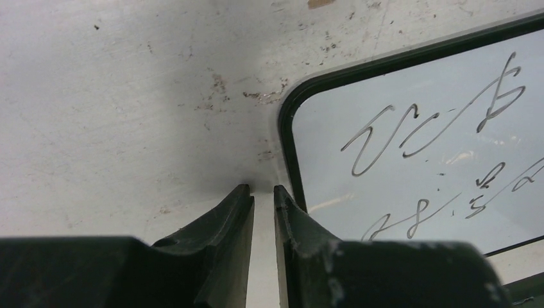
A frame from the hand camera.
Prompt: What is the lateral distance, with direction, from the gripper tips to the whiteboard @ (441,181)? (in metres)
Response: About 0.113 m to the right, I think.

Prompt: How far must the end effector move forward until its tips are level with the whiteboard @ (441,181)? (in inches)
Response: Approximately 0.7 in.

